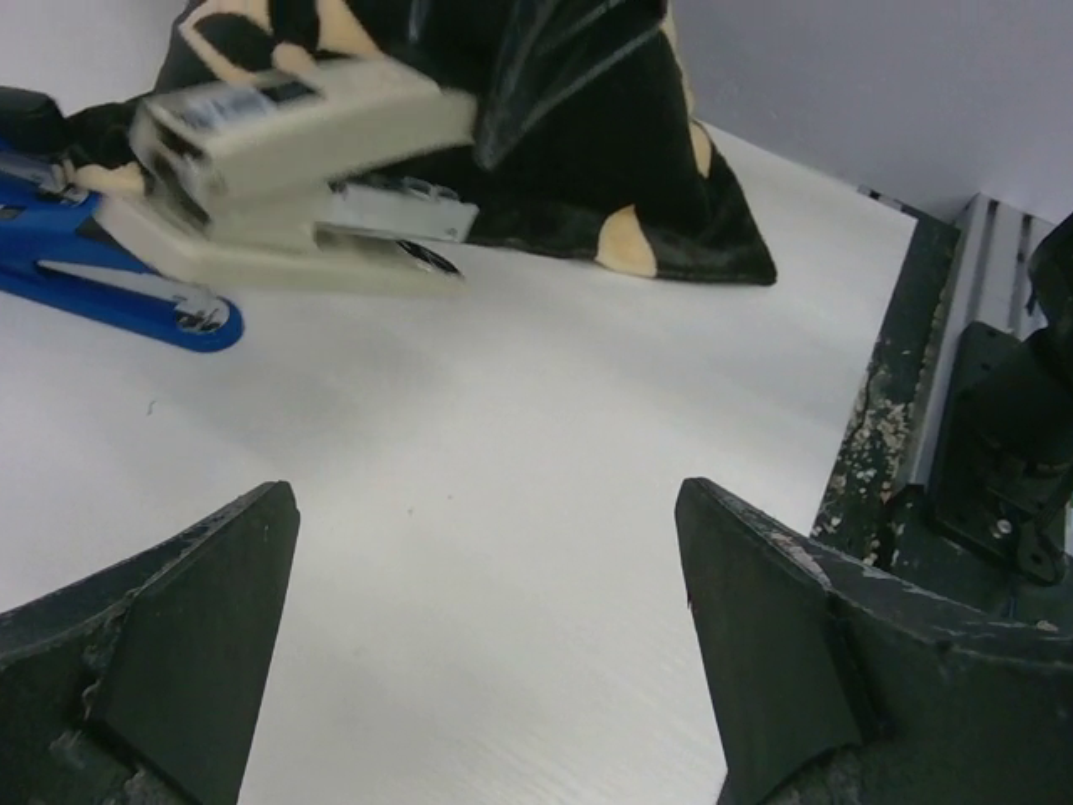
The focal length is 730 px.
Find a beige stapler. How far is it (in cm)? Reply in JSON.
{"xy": [255, 217], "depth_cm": 18.3}
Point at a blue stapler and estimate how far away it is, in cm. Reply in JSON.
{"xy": [47, 255], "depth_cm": 36.0}
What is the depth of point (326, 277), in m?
0.205
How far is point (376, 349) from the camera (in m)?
0.402
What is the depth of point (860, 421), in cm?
44.7
